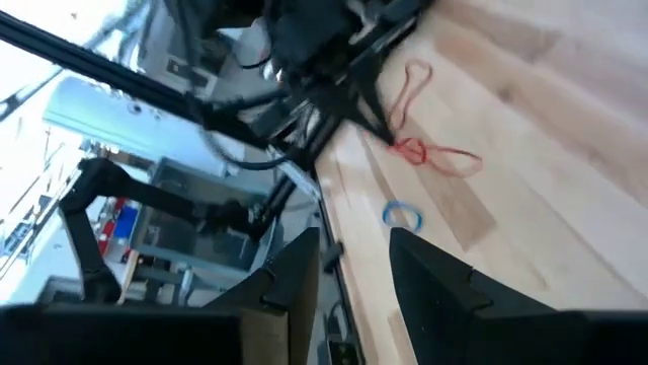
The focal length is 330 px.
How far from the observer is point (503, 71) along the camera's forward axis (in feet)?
1.227

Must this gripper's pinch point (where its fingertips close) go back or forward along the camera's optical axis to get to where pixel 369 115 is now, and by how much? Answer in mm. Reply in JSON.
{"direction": "forward", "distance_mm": 193}

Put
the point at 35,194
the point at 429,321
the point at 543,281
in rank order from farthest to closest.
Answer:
the point at 35,194, the point at 543,281, the point at 429,321

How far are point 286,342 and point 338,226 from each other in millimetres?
498

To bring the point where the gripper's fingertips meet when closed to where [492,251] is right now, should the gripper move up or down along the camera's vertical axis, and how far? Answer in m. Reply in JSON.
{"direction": "down", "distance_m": 0.047}

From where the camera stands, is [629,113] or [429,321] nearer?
[429,321]

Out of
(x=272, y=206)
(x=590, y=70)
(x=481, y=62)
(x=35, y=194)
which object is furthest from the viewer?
(x=35, y=194)

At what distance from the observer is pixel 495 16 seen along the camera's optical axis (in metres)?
0.414

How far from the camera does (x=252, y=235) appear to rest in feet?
2.716

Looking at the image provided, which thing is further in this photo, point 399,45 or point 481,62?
point 399,45

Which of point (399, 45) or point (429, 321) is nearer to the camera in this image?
point (429, 321)

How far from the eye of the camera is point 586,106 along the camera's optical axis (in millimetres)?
285

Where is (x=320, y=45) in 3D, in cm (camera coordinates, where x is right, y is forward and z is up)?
(-0.3, 26.9, 11.3)

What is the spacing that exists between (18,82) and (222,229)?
3482mm

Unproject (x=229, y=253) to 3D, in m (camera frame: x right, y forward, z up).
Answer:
(-0.478, 1.657, -0.355)

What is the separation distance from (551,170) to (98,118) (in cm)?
413.5

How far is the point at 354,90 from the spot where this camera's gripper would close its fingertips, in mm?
217

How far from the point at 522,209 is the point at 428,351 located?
0.908ft

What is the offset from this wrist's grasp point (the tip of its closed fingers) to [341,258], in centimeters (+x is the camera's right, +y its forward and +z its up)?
(1.7, 40.6, -9.8)

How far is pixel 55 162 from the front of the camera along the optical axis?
398.8 cm

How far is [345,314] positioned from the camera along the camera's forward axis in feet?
1.502

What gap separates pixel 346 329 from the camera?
0.438 metres

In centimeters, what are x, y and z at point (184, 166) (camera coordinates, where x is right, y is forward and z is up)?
(-68.8, 161.9, 8.2)

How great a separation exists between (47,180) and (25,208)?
38.9 cm

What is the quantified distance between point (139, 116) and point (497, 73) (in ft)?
13.214

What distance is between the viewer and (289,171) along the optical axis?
67.1 centimetres

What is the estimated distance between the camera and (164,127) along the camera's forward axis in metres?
3.781
